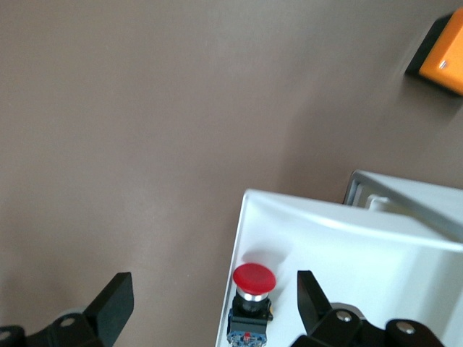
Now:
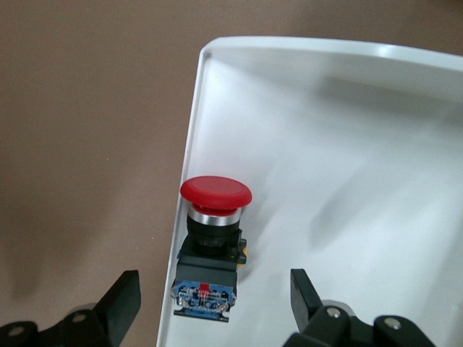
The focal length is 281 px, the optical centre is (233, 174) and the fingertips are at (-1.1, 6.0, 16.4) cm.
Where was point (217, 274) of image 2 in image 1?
[255, 327]
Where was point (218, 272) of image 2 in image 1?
[255, 326]
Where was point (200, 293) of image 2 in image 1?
[244, 338]
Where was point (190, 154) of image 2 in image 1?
[236, 251]
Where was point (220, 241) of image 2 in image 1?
[257, 308]
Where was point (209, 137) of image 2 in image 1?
[248, 239]
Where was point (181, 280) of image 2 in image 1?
[233, 330]
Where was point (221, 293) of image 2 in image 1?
[257, 337]
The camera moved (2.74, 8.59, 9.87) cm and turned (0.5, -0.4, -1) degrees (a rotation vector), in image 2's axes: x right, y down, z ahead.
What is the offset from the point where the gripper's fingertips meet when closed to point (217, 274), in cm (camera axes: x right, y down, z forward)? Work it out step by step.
Match in image 1: (255, 327)
Lens distortion: small
Corrected for the turn = (255, 327) rotated by (-0.5, 0.4, 1) degrees = (254, 331)
Disparity in y = 331 - 274 = 57 px
Pixels from centre = 331 - 174 = 157 px
Depth = (focal length × move down - pixels from centre × move ahead) / disparity = (281 × 8.59 - 157 × 9.87) / 57 = (2413.79 - 1549.59) / 57 = 864.2 / 57 = 15.2 cm
Right of the camera = (x - centre x) × depth / focal length = (217 - 233) × 15.2 / 281 = -0.9 cm
Down from the camera = (y - centre y) × depth / focal length = (274 - 174) × 15.2 / 281 = 5.4 cm
Offset = (right, down, depth) - fingertips = (-0.9, 5.4, 15.2) - (-1.1, 6.0, 16.4) = (0.2, -0.6, -1.2) cm
If I closed now, would that point be between the fingertips? yes
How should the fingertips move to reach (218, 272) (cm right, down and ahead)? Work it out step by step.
Match in image 1: (255, 326)
Lens distortion: small
Corrected for the turn = (255, 326) rotated by (-0.5, 0.4, 1) degrees = (254, 330)
Disparity in y = 330 - 272 = 58 px
Pixels from centre = 330 - 174 = 156 px
Depth = (focal length × move down - pixels from centre × move ahead) / disparity = (281 × 8.59 - 156 × 9.87) / 58 = (2413.79 - 1539.72) / 58 = 874.07 / 58 = 15.1 cm
Right of the camera = (x - centre x) × depth / focal length = (218 - 233) × 15.1 / 281 = -0.8 cm
Down from the camera = (y - centre y) × depth / focal length = (272 - 174) × 15.1 / 281 = 5.3 cm
Offset = (right, down, depth) - fingertips = (-0.8, 5.3, 15.1) - (-1.1, 6.0, 16.4) = (0.3, -0.7, -1.3) cm
If I closed now, would that point be between the fingertips? yes
